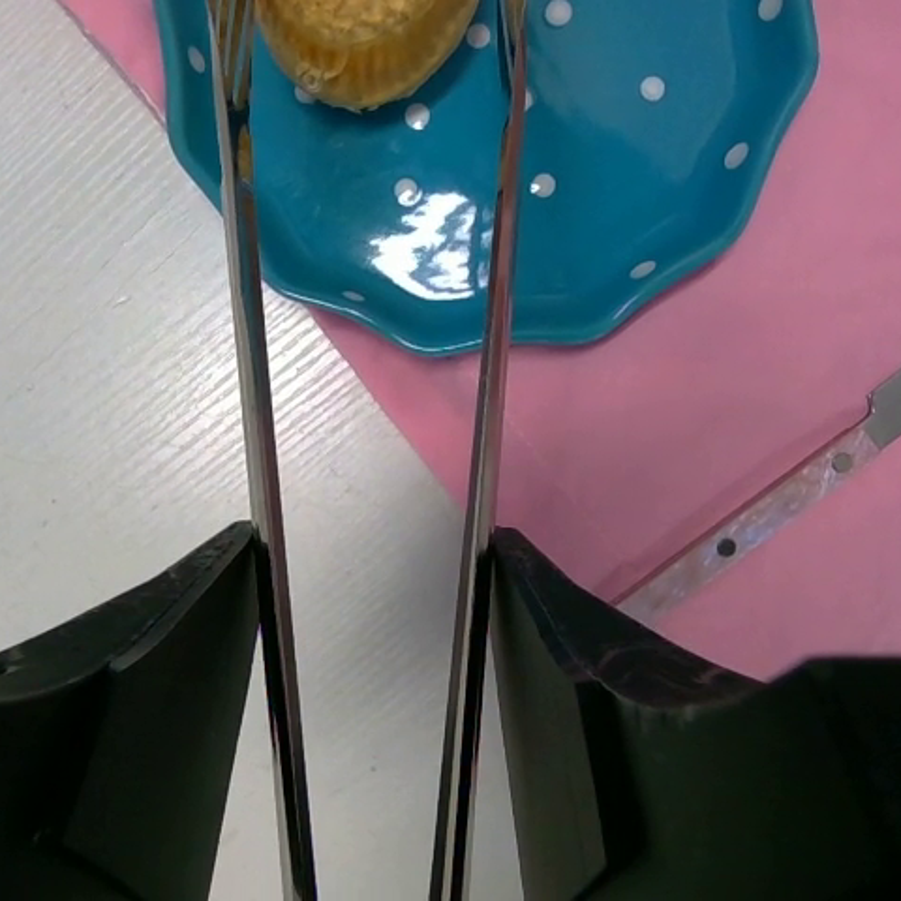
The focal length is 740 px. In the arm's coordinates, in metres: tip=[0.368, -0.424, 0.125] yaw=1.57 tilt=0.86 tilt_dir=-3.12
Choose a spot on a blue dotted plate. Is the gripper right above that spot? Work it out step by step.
Blue dotted plate: pixel (663, 107)
Where the gripper would land: (394, 497)
Gap right in the image: about 0.086 m
Gap up in the image: about 0.124 m
Image right, in the arm's axes = (cos(yaw), sin(yaw)) = (cos(1.57), sin(1.57)) = (0.001, 1.000)
Image up, in the arm's axes = (-sin(yaw), cos(yaw)) = (-1.000, 0.001)
Move = gap right * image right + gap up * image up = 0.086 * (0.001, 1.000) + 0.124 * (-1.000, 0.001) = (-0.124, 0.086) m
Goal = tip + move = (0.368, -0.424) + (-0.124, 0.086) = (0.244, -0.338) m
Length of the move = sqrt((-0.124)^2 + 0.086^2) = 0.151 m
Lined up (within 0.02 m)? 0.151 >= 0.02, so no
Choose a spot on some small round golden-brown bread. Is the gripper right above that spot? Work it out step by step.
Small round golden-brown bread: pixel (359, 55)
Where the gripper would land: (394, 497)
Gap right in the image: about -0.008 m
Gap up in the image: about 0.127 m
Image right, in the arm's axes = (cos(yaw), sin(yaw)) = (cos(1.57), sin(1.57)) = (0.001, 1.000)
Image up, in the arm's axes = (-sin(yaw), cos(yaw)) = (-1.000, 0.001)
Move = gap right * image right + gap up * image up = -0.008 * (0.001, 1.000) + 0.127 * (-1.000, 0.001) = (-0.127, -0.008) m
Goal = tip + move = (0.368, -0.424) + (-0.127, -0.008) = (0.241, -0.432) m
Length of the move = sqrt((-0.127)^2 + (-0.008)^2) = 0.127 m
Lined up (within 0.02 m)? 0.127 >= 0.02, so no
